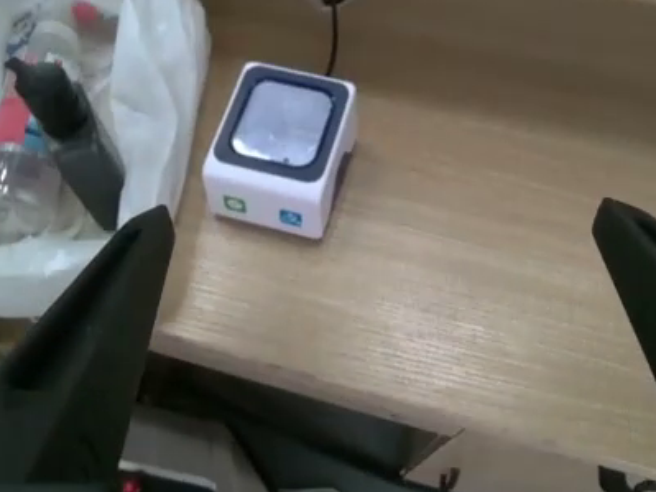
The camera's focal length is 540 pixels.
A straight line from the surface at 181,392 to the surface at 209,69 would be 744mm long.
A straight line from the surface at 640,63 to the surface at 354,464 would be 807mm long.
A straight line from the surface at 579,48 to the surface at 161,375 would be 928mm long.
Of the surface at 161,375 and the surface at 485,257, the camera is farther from the surface at 161,375.
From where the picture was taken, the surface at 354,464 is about 1009mm away.
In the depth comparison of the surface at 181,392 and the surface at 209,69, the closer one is the surface at 209,69.
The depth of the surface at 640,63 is 532mm.
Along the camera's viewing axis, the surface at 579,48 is 539mm out.
